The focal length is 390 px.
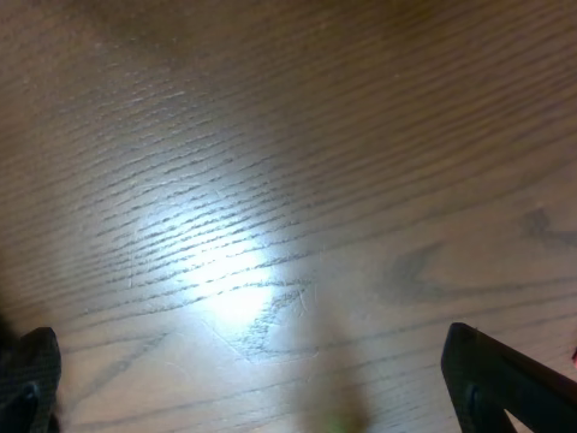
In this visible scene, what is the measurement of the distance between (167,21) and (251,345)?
0.177m

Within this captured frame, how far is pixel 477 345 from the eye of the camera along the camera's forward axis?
0.087 m

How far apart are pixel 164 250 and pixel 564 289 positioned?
0.232 m

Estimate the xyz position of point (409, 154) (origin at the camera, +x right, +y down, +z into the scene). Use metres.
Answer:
(0.058, -0.030, 0.195)

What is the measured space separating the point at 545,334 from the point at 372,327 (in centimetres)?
11.2

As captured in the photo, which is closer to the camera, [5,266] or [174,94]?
[174,94]

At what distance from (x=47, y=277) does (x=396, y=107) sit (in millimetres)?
195

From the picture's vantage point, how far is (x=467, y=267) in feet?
0.749

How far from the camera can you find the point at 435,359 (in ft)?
0.837

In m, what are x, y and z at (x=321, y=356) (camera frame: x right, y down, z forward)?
(0.020, 0.086, 0.242)

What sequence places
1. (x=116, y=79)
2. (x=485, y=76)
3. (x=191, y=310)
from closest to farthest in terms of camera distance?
(x=116, y=79) → (x=485, y=76) → (x=191, y=310)

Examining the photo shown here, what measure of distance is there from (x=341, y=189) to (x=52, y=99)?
0.140m

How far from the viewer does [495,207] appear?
21.5 cm

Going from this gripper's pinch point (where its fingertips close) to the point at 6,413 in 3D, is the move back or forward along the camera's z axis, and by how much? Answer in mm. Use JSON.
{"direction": "back", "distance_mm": 20}

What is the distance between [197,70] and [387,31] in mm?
83

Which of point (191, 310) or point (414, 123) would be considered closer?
point (414, 123)

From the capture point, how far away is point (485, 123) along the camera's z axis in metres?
0.194

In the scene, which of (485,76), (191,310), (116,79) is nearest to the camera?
(116,79)

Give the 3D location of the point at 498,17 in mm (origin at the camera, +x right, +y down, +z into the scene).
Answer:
(89, -85, 175)

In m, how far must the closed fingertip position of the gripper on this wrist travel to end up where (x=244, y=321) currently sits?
0.132

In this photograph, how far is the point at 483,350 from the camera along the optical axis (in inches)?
3.34

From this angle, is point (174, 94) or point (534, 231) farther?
point (534, 231)

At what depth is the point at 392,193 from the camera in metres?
0.203

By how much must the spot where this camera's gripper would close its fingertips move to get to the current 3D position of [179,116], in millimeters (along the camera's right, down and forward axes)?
(-39, -80, 77)

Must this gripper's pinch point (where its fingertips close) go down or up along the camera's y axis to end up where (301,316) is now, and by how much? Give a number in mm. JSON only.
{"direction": "down", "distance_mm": 23}

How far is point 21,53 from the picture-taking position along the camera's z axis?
0.151 m

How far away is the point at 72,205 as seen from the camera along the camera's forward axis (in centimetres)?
18.1
